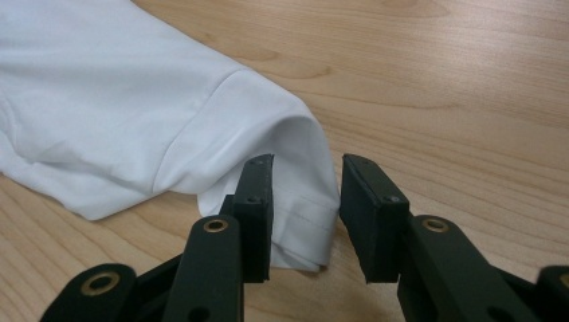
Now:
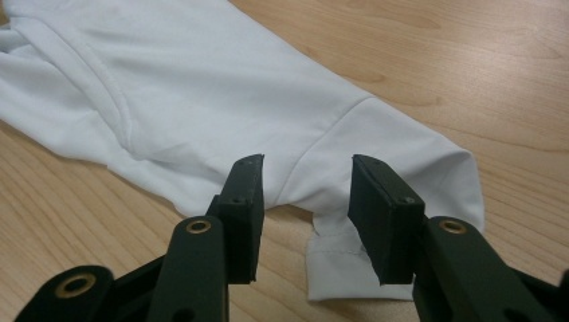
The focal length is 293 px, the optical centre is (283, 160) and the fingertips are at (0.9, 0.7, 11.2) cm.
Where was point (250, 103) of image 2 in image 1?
[127, 94]
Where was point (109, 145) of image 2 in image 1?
[5, 152]
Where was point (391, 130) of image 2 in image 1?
[255, 101]
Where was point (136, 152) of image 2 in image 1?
[25, 155]
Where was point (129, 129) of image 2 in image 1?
[14, 134]
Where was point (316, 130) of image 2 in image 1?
[189, 112]
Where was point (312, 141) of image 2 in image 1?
[184, 124]
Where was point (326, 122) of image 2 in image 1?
[198, 102]
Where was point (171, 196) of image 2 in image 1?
[58, 195]
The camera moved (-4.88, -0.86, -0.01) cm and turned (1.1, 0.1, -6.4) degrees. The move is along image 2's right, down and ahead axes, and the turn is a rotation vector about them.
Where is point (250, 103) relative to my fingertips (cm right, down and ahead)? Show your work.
In image 1: (127, 94)
Lens distortion: small
Without the rotation = (127, 94) rotated by (-1.1, -0.1, 6.4) degrees = (135, 83)
Parallax in x = 135 − 250 = -115 px
Pixels from centre = 135 − 283 = -148 px
Depth = (focal length × move right − pixels from centre × move ahead) ÷ parallax = (293 × (-4.88) − (-148) × (-0.01)) ÷ (-115) = (-1429.84 − 1.48) ÷ (-115) = -1431.32 ÷ (-115) = 12.4 cm
Right of the camera = (x − centre x) × depth ÷ focal length = (250 − 283) × 12.4 ÷ 293 = -1.4 cm
Down from the camera = (y − centre y) × depth ÷ focal length = (103 − 160) × 12.4 ÷ 293 = -2.4 cm
Offset = (right, down, depth) − fingertips = (-1.4, -2.4, 12.4) − (0.9, 0.7, 11.2) = (-2.3, -3.1, 1.2) cm
Would the fingertips close on that exact spot? no
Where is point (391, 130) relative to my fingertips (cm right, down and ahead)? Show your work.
In image 1: (255, 101)
Lens distortion: small
Without the rotation = (255, 101) rotated by (-1.1, -0.1, 6.4) degrees = (261, 104)
Parallax in x = 261 − 391 = -130 px
Pixels from centre = 261 − 283 = -22 px
Depth = (focal length × move right − pixels from centre × move ahead) ÷ parallax = (293 × (-4.88) − (-22) × (-0.01)) ÷ (-130) = (-1429.84 − 0.22) ÷ (-130) = -1430.06 ÷ (-130) = 11.0 cm
Right of the camera = (x − centre x) × depth ÷ focal length = (391 − 283) × 11.0 ÷ 293 = 4.1 cm
Down from the camera = (y − centre y) × depth ÷ focal length = (130 − 160) × 11.0 ÷ 293 = -1.1 cm
Offset = (right, down, depth) − fingertips = (4.1, -1.1, 11.0) − (0.9, 0.7, 11.2) = (3.2, -1.8, -0.2) cm
Would the fingertips close on that exact spot? maybe
